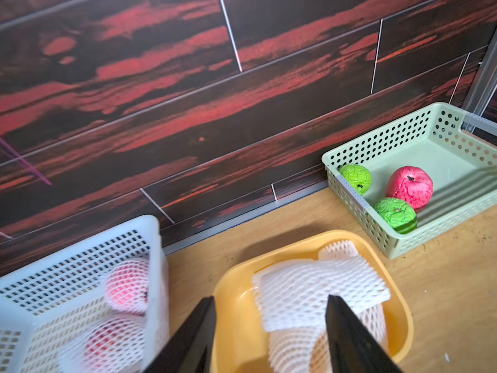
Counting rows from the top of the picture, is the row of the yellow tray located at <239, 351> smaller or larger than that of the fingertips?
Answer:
Larger.
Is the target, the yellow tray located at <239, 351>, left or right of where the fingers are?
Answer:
Left.
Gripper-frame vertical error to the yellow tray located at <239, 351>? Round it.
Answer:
Down: 25 centimeters.
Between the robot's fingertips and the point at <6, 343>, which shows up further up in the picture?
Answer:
The robot's fingertips.
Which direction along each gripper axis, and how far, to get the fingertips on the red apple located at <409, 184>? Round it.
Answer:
Right: 23 centimeters, down: 6 centimeters and forward: 24 centimeters.
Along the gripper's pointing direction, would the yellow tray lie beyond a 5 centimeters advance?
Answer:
Yes.
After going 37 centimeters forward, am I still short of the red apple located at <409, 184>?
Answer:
No.
